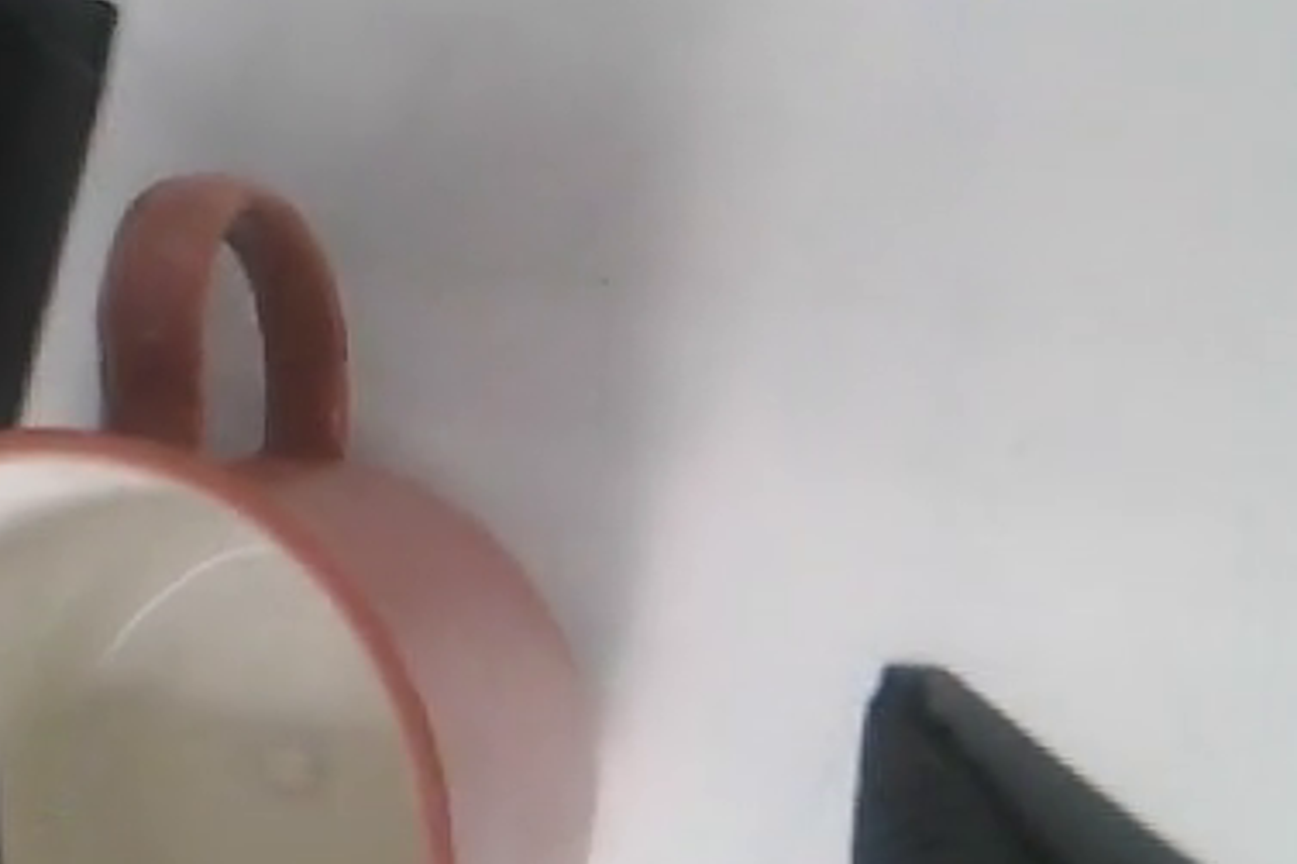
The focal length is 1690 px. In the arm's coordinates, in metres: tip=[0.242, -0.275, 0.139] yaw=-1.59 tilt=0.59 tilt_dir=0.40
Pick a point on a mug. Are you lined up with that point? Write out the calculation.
Mug: pixel (493, 693)
Going straight down, the gripper lands at: (638, 717)
Gap right in the image ≈ -0.008 m
Gap up in the image ≈ 0.005 m
Image right, in the arm's axes = (cos(yaw), sin(yaw)) = (cos(-1.59), sin(-1.59)) = (-0.019, -1.000)
Image up, in the arm's axes = (-sin(yaw), cos(yaw)) = (1.000, -0.019)
Move = gap right × image right + gap up × image up = -0.008 × (-0.019, -1.000) + 0.005 × (1.000, -0.019) = (0.005, 0.008) m
New position = tip + move = (0.242, -0.275) + (0.005, 0.008) = (0.247, -0.267) m
Distance to move = √(0.005² + 0.008²) = 0.009 m
Lined up (within 0.02 m)? 0.009 < 0.02, so yes
